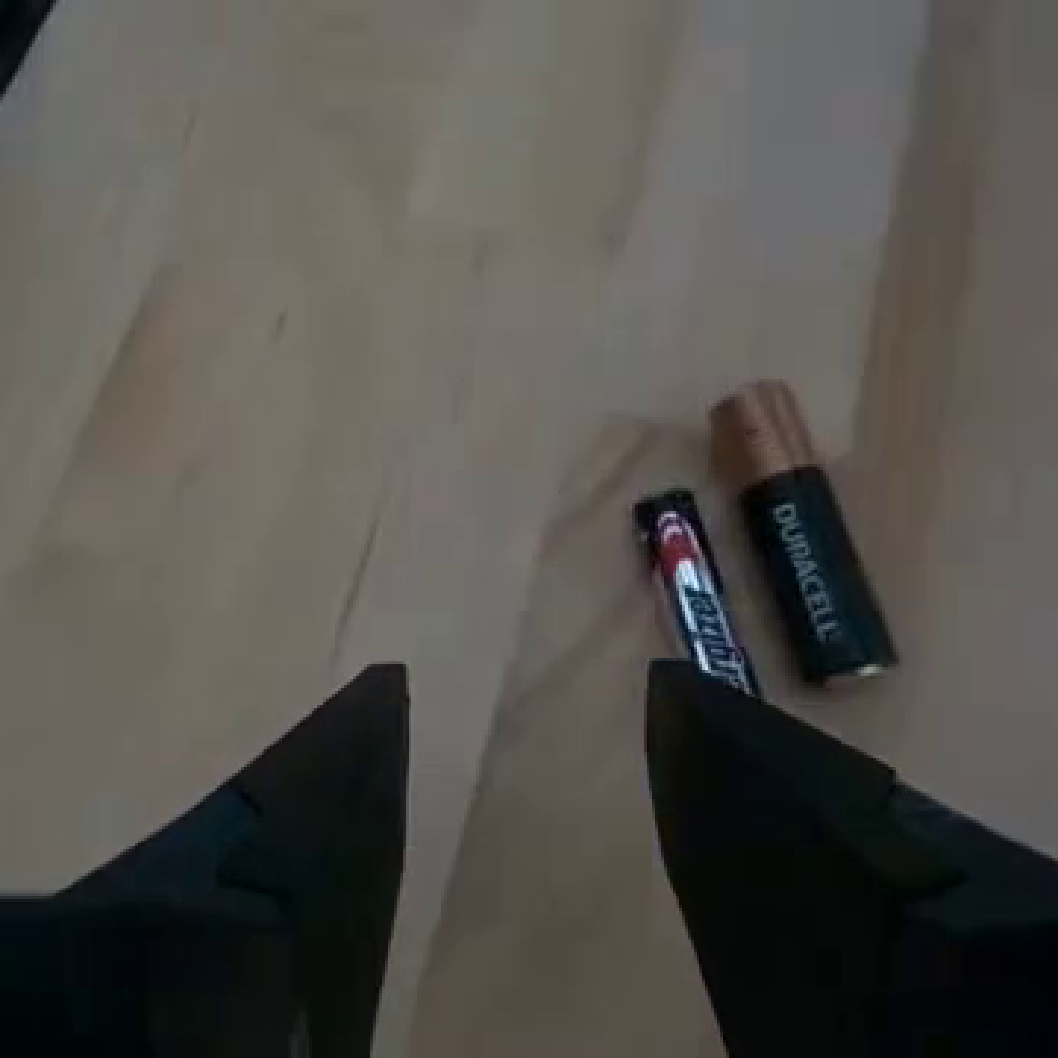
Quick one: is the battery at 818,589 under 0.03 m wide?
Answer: yes
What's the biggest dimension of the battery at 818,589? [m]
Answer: 0.048 m
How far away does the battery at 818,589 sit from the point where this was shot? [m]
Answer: 0.143 m
